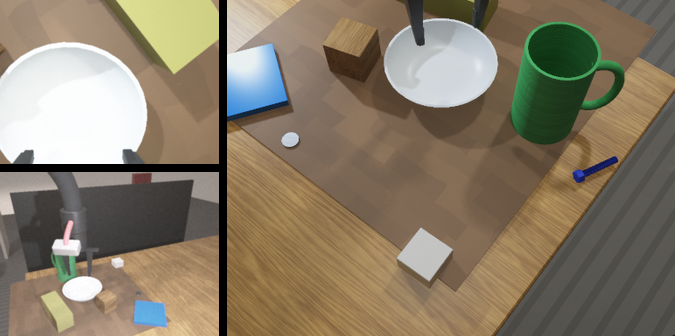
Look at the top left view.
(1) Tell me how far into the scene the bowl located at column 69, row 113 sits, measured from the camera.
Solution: The camera is separated from the bowl located at column 69, row 113 by 20.7 centimeters.
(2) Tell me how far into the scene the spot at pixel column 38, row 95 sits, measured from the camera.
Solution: The camera is separated from the spot at pixel column 38, row 95 by 19.8 centimeters.
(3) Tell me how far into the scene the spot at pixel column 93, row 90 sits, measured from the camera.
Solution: The camera is separated from the spot at pixel column 93, row 90 by 20.4 centimeters.
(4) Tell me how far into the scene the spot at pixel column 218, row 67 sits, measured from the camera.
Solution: The camera is separated from the spot at pixel column 218, row 67 by 22.1 centimeters.
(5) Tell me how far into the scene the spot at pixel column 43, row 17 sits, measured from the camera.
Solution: The camera is separated from the spot at pixel column 43, row 17 by 18.6 centimeters.
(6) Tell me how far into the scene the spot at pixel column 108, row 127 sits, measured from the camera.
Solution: The camera is separated from the spot at pixel column 108, row 127 by 21.4 centimeters.
